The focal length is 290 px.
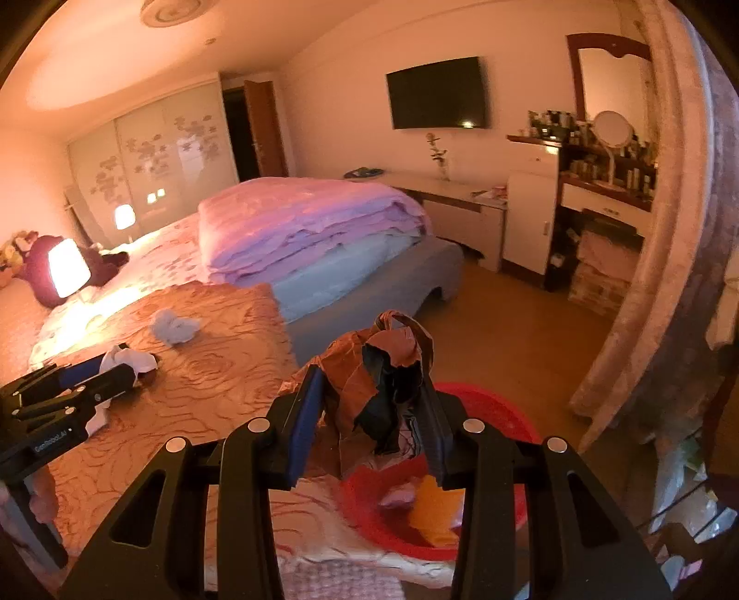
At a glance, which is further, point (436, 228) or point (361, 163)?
point (361, 163)

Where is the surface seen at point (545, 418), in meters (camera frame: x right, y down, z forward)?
(0.594, 0.381, 0.754)

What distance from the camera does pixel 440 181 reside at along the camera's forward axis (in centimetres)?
193.4

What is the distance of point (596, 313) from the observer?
3.588ft

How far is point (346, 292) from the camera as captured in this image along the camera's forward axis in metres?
1.045

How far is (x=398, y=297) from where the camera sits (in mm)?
1106

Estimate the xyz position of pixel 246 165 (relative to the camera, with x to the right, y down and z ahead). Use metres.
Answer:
(-1.627, -1.874, 3.272)

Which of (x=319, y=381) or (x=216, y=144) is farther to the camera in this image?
(x=216, y=144)

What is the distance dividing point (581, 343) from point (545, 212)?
24.95 inches

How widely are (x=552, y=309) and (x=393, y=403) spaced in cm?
142.1

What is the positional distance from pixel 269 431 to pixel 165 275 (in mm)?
1222

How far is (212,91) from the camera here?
2458mm

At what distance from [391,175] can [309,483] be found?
8.174ft

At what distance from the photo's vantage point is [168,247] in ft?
4.377

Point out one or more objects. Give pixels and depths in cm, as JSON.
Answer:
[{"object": "red basket", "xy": [499, 406], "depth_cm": 28.2}, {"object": "crumpled brown-and-black wrapper", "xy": [378, 393], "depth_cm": 9.7}]

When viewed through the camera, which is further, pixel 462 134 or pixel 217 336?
pixel 462 134

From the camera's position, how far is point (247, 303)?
1.429ft

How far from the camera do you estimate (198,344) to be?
0.359 meters
